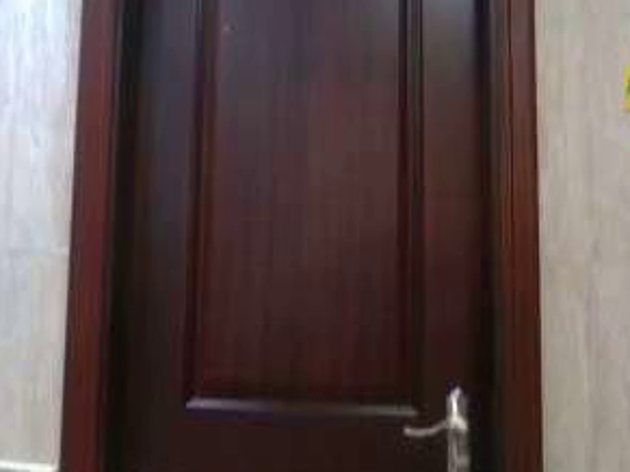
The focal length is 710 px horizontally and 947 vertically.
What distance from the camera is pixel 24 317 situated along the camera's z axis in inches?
50.79

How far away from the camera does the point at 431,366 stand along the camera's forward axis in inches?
51.84

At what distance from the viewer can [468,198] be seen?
53.40 inches

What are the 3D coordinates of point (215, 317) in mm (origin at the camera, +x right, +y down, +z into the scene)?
(-191, 118, 1334)

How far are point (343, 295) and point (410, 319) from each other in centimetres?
13.0

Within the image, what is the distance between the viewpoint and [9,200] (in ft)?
4.328

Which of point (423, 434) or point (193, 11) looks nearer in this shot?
point (423, 434)

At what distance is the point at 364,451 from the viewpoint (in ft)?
4.261

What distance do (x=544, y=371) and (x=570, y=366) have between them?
0.044 metres

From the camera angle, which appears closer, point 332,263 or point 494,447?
point 494,447

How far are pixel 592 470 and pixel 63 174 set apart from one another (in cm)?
103.2

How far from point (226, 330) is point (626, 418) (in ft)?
2.348

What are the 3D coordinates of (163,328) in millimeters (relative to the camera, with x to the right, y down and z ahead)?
(-290, 133, 1330)

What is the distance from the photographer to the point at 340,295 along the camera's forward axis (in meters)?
1.338

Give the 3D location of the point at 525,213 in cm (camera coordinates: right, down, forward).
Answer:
(36.3, -2.8, 123.4)

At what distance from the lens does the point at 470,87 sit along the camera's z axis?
1.383 metres

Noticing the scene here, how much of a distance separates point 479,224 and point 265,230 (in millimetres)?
408

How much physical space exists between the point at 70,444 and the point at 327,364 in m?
0.476

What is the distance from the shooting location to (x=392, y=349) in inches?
52.06

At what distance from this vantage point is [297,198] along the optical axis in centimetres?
136.4
